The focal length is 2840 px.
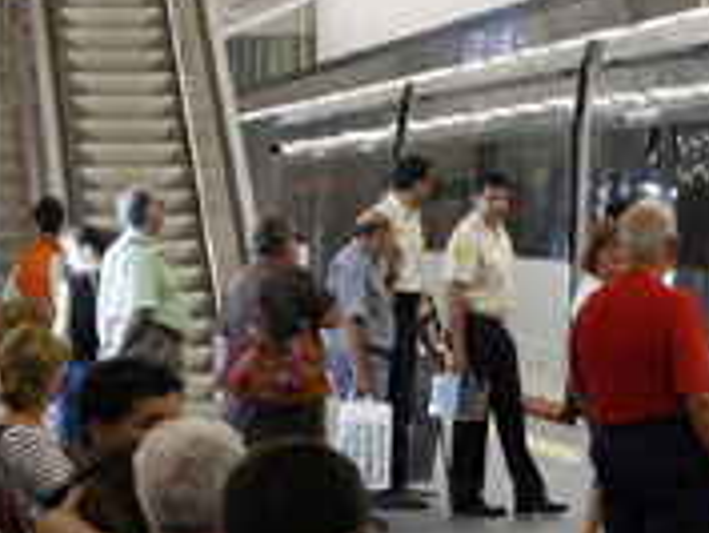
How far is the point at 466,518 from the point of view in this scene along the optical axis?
13.9 metres

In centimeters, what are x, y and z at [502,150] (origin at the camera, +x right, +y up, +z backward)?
(118, 92, -2255)

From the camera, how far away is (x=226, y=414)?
1232cm

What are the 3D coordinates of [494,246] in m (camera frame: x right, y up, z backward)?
(0.69, 0.10, -13.94)

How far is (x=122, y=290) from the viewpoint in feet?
43.0

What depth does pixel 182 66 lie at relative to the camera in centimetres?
2071

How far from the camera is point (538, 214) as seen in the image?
70.1 ft

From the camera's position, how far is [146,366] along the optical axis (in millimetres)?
7530

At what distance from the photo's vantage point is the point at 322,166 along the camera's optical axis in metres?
30.8

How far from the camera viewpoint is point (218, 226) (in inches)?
756

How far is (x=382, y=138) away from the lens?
2745 centimetres

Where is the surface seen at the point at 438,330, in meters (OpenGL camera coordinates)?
(0.41, -0.31, -13.71)

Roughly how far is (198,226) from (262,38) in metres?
37.5
